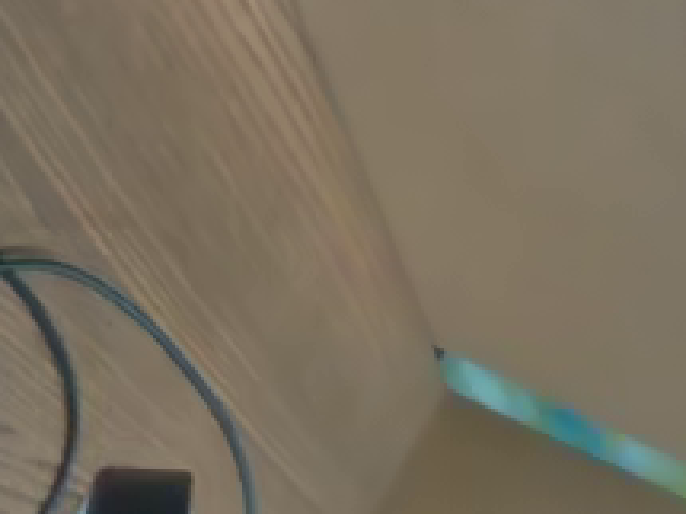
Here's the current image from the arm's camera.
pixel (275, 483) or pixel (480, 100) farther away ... pixel (275, 483)
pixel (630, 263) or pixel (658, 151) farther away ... pixel (630, 263)
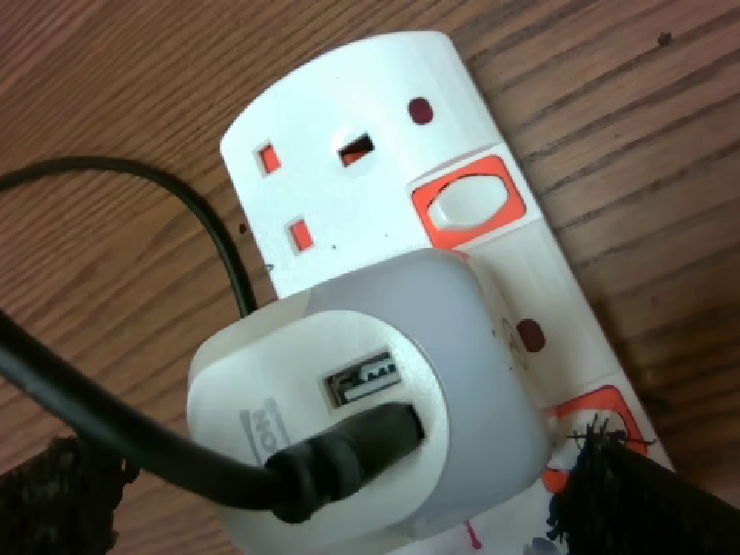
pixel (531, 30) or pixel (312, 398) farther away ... pixel (531, 30)
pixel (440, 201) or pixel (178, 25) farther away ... pixel (178, 25)
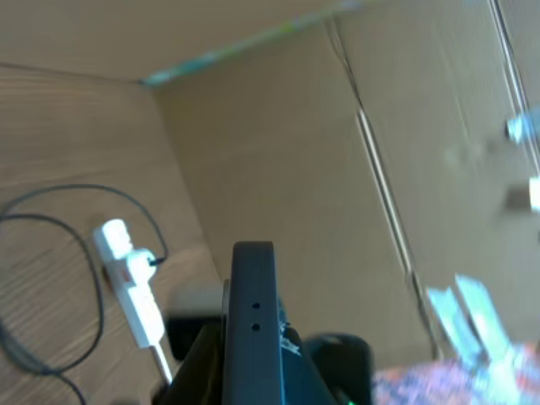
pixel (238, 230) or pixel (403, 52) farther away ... pixel (238, 230)
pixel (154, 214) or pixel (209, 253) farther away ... pixel (209, 253)
